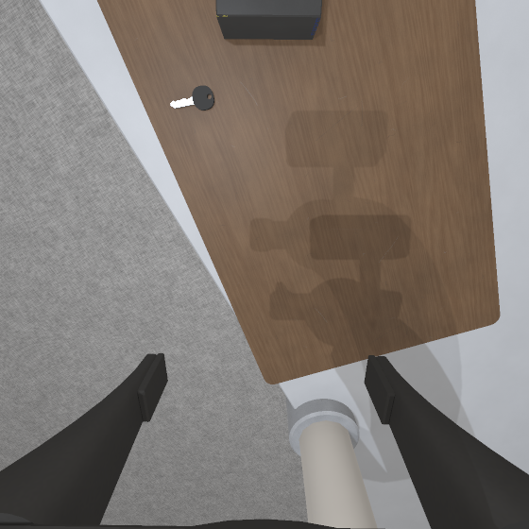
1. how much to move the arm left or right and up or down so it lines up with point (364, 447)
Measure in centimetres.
13.6 right, 31.4 down
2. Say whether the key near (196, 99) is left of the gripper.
yes
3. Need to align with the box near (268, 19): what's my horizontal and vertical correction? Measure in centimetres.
0.1 right, 15.5 up
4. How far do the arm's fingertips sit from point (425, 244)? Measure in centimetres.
26.6
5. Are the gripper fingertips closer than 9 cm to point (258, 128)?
no
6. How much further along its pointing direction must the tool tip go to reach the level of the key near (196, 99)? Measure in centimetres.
20.5
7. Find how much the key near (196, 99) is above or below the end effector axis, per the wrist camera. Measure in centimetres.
11.1 up
